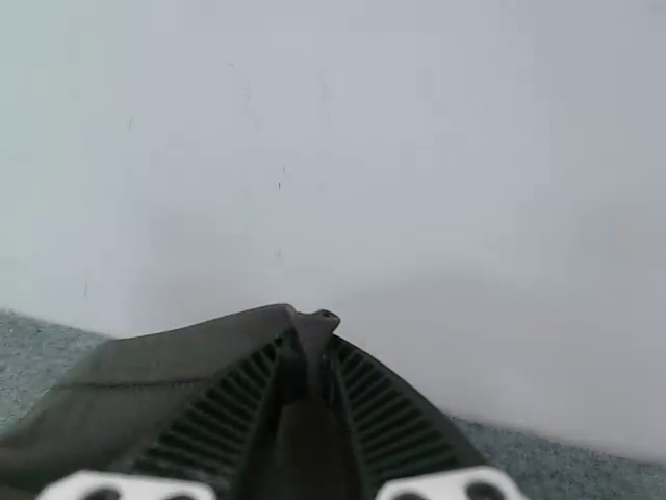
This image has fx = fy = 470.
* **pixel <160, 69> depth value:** 309 millimetres
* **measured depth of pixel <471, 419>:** 357 millimetres
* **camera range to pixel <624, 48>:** 231 millimetres
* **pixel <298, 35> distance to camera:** 271 millimetres
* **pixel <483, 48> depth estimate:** 248 millimetres
